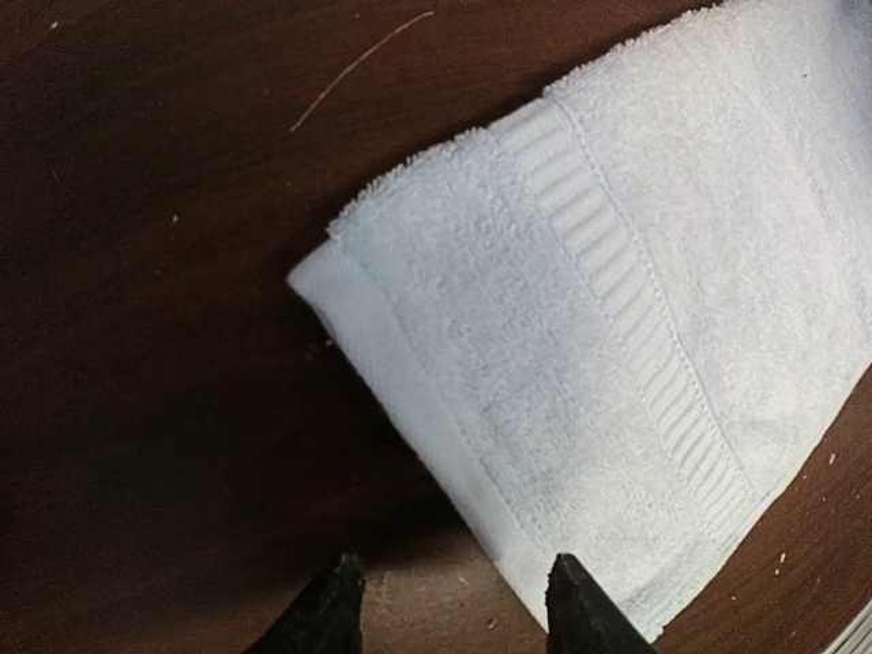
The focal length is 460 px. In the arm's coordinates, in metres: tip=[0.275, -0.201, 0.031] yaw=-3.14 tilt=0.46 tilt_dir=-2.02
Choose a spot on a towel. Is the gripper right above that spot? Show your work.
Towel: at (601, 305)
Going straight down, the gripper lands at: (433, 535)
Error right in the image ≈ 0.042 m
Error up in the image ≈ 0.062 m
Image right, in the arm's axes = (cos(yaw), sin(yaw)) = (cos(-3.14), sin(-3.14)) = (-1.000, -0.002)
Image up, in the arm's axes = (-sin(yaw), cos(yaw)) = (0.002, -1.000)
Move = error right · image right + error up · image up = 0.042 · (-1.000, -0.002) + 0.062 · (0.002, -1.000) = (-0.042, -0.062) m
Goal = tip + move = (0.275, -0.201) + (-0.042, -0.062) = (0.233, -0.263) m
Length of the move = √((-0.042)² + (-0.062)²) = 0.075 m
Lined up (within 0.02 m)? 0.075 ≥ 0.02, so no
